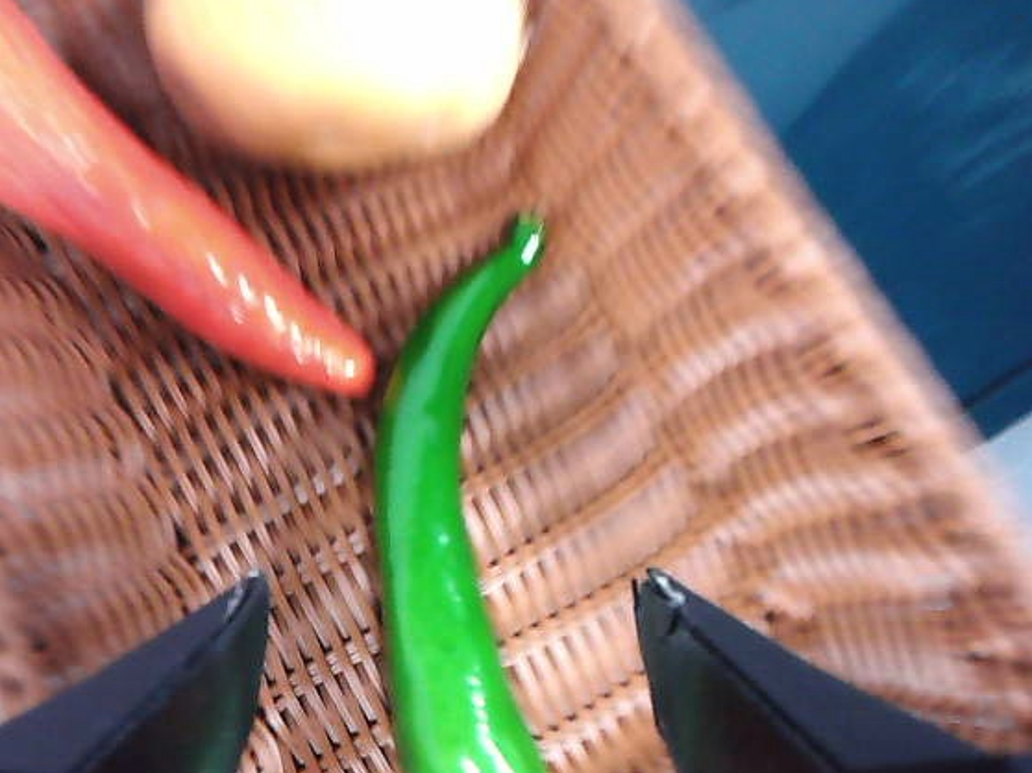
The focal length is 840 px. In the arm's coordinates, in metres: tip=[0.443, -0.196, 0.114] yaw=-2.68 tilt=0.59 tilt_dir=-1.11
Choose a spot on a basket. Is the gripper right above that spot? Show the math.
Basket: pixel (720, 542)
Where the gripper would land: (457, 610)
Gap right in the picture ≈ 0.073 m
Gap up in the picture ≈ 0.018 m
Picture right, in the arm's axes = (cos(yaw), sin(yaw)) = (cos(-2.68), sin(-2.68)) = (-0.895, -0.445)
Picture up, in the arm's axes = (-sin(yaw), cos(yaw)) = (0.445, -0.895)
Move = gap right × picture right + gap up × picture up = 0.073 × (-0.895, -0.445) + 0.018 × (0.445, -0.895) = (-0.057, -0.049) m
Goal = tip + move = (0.443, -0.196) + (-0.057, -0.049) = (0.386, -0.245) m
Length of the move = √((-0.057)² + (-0.049)²) = 0.075 m
Lined up (within 0.02 m)? 0.075 ≥ 0.02, so no
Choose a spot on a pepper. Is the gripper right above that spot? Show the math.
Pepper: pixel (446, 624)
Where the gripper would land: (457, 610)
Gap right in the picture ≈ -0.003 m
Gap up in the picture ≈ -0.003 m
Picture right, in the arm's axes = (cos(yaw), sin(yaw)) = (cos(-2.68), sin(-2.68)) = (-0.895, -0.445)
Picture up, in the arm's axes = (-sin(yaw), cos(yaw)) = (0.445, -0.895)
Move = gap right × picture right + gap up × picture up = -0.003 × (-0.895, -0.445) + (-0.003) × (0.445, -0.895) = (0.001, 0.004) m
Goal = tip + move = (0.443, -0.196) + (0.001, 0.004) = (0.444, -0.192) m
Length of the move = √(0.001² + 0.004²) = 0.004 m
Lined up (within 0.02 m)? 0.004 < 0.02, so yes
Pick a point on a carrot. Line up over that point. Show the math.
Carrot: pixel (130, 191)
Where the gripper would land: (457, 610)
Gap right in the picture ≈ -0.076 m
Gap up in the picture ≈ 0.098 m
Picture right, in the arm's axes = (cos(yaw), sin(yaw)) = (cos(-2.68), sin(-2.68)) = (-0.895, -0.445)
Picture up, in the arm's axes = (-sin(yaw), cos(yaw)) = (0.445, -0.895)
Move = gap right × picture right + gap up × picture up = -0.076 × (-0.895, -0.445) + 0.098 × (0.445, -0.895) = (0.112, -0.054) m
Goal = tip + move = (0.443, -0.196) + (0.112, -0.054) = (0.555, -0.250) m
Length of the move = √(0.112² + (-0.054)²) = 0.124 m
Lined up before moving (within 0.02 m)? 0.124 ≥ 0.02, so no
